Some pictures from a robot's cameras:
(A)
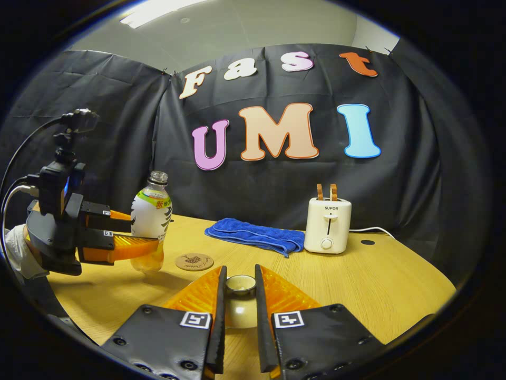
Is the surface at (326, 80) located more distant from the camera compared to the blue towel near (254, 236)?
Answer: Yes
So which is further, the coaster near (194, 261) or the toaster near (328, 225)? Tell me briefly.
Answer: The toaster is deeper.
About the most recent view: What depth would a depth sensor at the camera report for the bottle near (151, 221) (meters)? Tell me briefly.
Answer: It's roughly 0.207 m from the lens.
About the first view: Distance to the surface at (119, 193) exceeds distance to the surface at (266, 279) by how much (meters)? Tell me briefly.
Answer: Roughly 0.784 m farther from the camera.
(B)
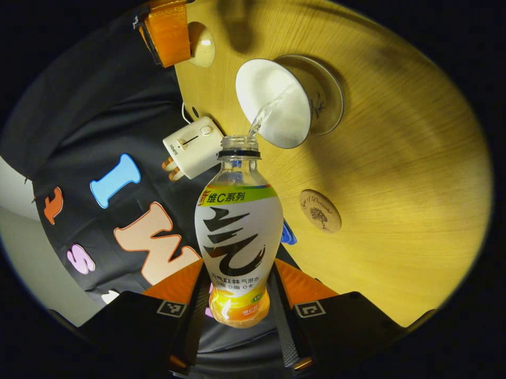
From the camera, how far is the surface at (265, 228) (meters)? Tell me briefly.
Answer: Estimated at 0.094 m.
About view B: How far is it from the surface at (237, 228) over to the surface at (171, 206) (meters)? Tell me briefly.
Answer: 0.647 m or so.
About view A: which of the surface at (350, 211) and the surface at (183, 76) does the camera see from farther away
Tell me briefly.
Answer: The surface at (183, 76) lies farther out.
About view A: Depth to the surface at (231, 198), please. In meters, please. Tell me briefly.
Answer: Roughly 0.898 m.
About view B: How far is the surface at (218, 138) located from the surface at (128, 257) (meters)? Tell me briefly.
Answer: I get 0.699 m.
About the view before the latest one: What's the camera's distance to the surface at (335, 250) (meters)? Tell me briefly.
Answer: It's about 0.411 m away.
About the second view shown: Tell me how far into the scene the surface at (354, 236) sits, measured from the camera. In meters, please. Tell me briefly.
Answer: 0.255 m, roughly.
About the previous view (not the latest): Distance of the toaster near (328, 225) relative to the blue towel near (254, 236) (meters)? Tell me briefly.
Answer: Estimated: 0.246 m.
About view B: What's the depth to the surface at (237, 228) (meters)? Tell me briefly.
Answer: The depth is 0.088 m.
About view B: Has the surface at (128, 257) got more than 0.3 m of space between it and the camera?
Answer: Yes
